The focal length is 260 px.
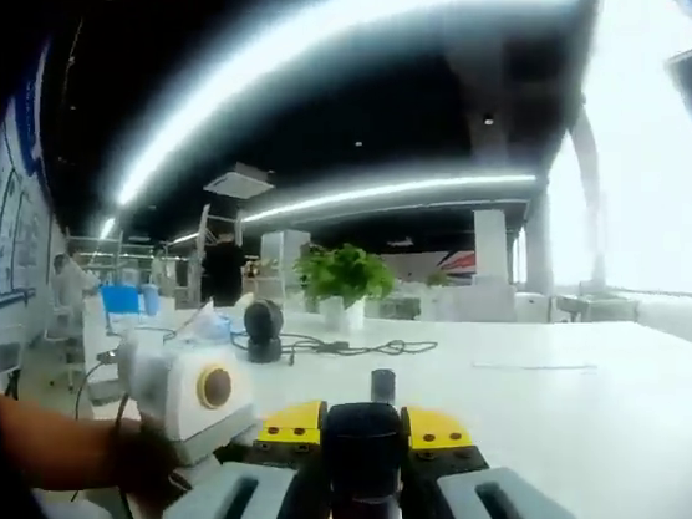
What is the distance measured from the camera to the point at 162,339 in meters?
0.645

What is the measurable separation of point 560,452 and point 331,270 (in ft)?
2.640

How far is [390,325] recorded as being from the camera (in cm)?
109.1

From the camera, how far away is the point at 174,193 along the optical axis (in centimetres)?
398.2

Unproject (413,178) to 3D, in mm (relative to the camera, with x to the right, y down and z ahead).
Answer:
(1067, -1322, 4010)

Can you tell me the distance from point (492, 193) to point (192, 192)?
5.470 metres

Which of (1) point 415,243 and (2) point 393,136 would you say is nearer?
(2) point 393,136

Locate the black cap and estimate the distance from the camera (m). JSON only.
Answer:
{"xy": [362, 446], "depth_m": 0.076}

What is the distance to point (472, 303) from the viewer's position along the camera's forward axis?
1.346m

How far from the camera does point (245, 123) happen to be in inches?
103.11

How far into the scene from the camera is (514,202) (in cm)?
446.6

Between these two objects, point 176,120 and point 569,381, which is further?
point 176,120

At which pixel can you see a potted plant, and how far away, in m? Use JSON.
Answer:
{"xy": [344, 275], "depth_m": 0.894}

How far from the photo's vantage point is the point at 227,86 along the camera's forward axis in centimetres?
194.3

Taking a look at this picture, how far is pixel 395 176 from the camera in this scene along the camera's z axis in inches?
157.79

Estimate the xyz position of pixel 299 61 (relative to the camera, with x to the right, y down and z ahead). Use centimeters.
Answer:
(-45.8, -172.9, 179.0)

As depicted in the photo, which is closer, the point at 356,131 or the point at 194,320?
the point at 194,320

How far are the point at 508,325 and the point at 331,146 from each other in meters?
3.044

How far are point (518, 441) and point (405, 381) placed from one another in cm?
25.5
